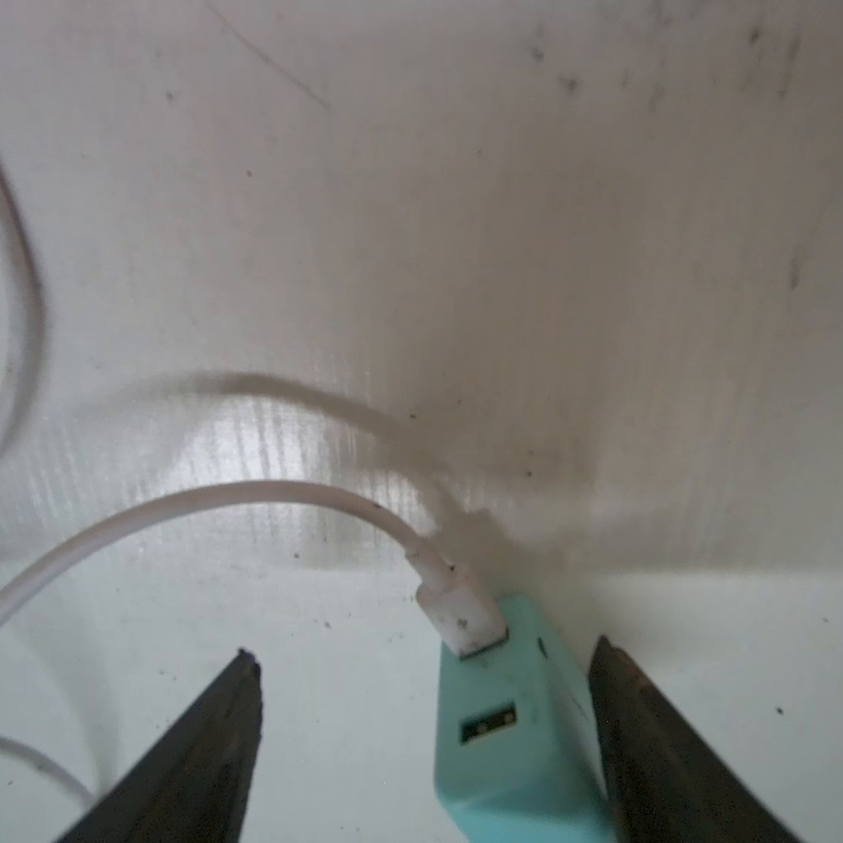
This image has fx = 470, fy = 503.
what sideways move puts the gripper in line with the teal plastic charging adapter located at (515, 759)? 0.6 in right.
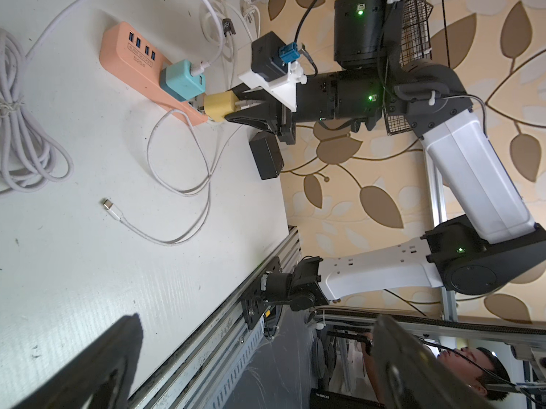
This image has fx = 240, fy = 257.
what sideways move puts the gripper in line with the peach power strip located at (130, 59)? 5.7 in left.
